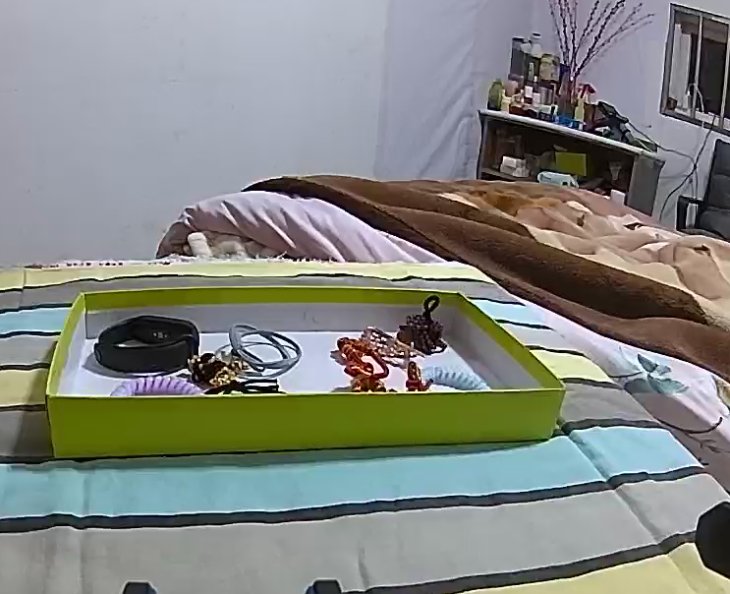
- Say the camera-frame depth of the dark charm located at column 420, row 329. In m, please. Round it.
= 0.42
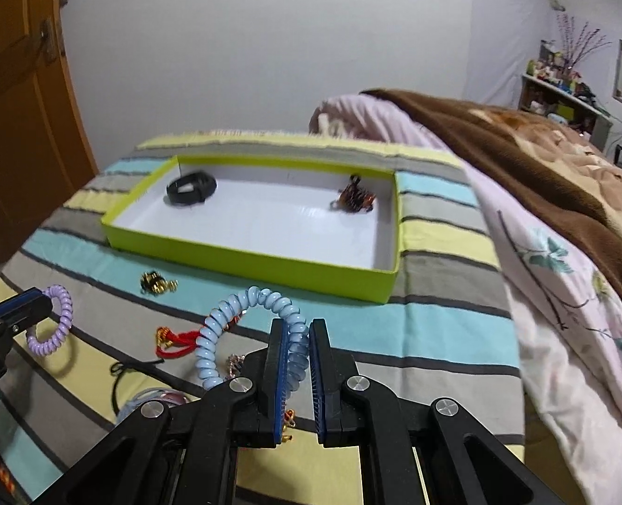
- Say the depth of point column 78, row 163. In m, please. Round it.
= 0.78
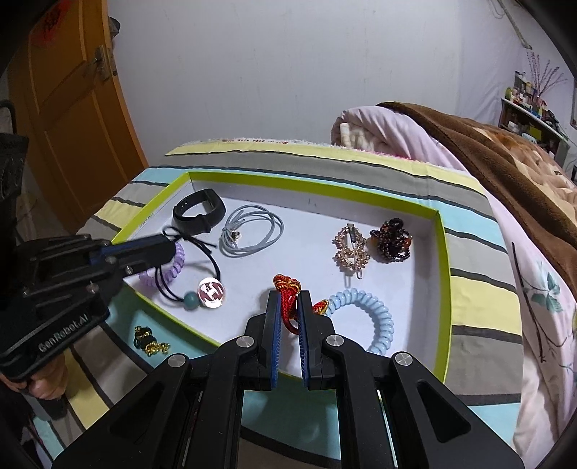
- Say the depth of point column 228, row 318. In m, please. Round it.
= 0.15
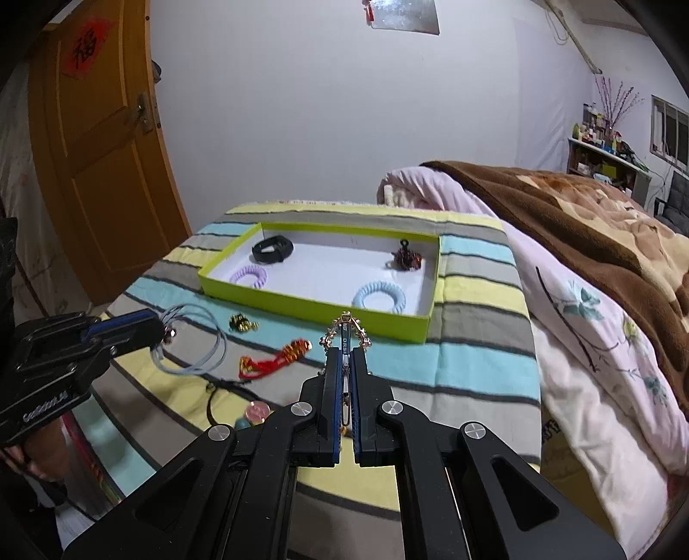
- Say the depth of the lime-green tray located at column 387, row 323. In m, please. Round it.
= 0.23
